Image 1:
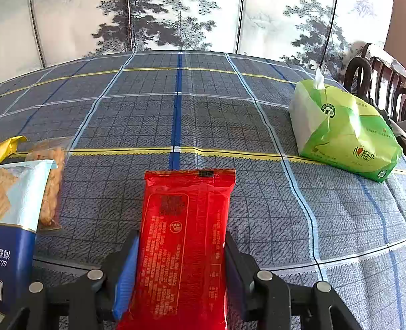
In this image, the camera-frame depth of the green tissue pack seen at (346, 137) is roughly 16.2 cm.
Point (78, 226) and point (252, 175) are 13.9 cm apart.
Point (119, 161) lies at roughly 16.4 cm from the camera.
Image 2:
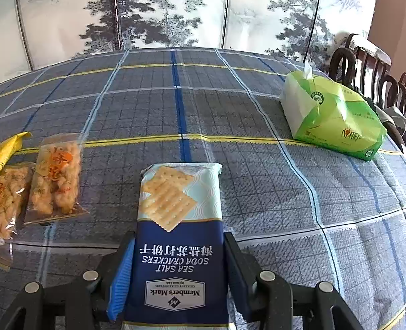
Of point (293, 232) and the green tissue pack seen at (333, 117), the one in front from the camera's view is point (293, 232).
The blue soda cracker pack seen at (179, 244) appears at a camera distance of 10.2 cm.
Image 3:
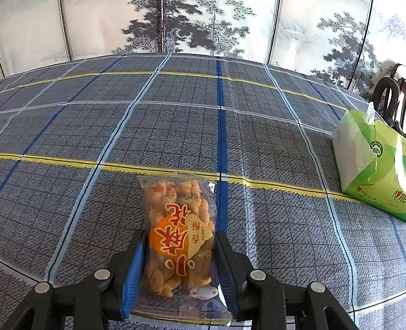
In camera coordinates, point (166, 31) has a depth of 72.2 cm.
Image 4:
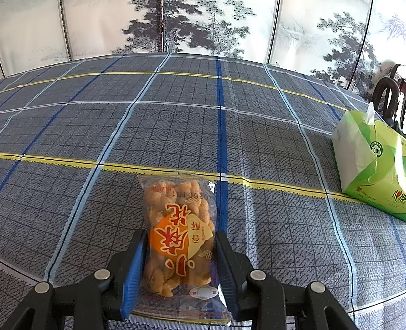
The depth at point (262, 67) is 39.9 cm.
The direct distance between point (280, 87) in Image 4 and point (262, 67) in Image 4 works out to 10.4 cm.
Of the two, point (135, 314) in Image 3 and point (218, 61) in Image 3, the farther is point (218, 61) in Image 3.
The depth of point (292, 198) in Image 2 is 15.7 cm.
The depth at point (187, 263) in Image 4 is 9.5 cm.
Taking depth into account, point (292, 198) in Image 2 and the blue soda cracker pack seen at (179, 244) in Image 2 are 10.3 cm apart.
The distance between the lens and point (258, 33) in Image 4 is 76.4 cm.
